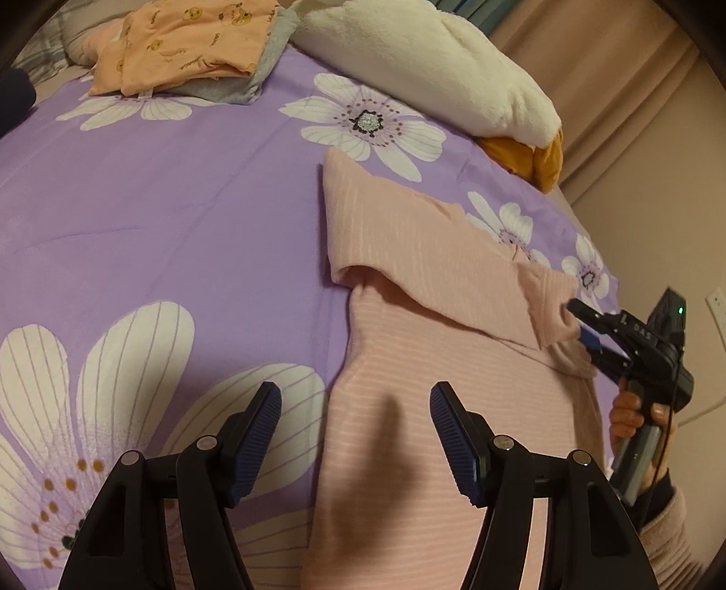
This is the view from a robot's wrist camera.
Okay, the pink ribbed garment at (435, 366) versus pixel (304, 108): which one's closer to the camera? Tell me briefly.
Looks like the pink ribbed garment at (435, 366).

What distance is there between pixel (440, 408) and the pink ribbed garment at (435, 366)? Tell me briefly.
Roughly 3.2 inches.

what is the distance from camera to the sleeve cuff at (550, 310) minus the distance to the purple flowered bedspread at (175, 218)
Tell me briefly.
Around 4.3 inches, I think.

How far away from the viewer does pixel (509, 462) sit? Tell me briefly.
The camera is 2.5 inches from pixel (509, 462).

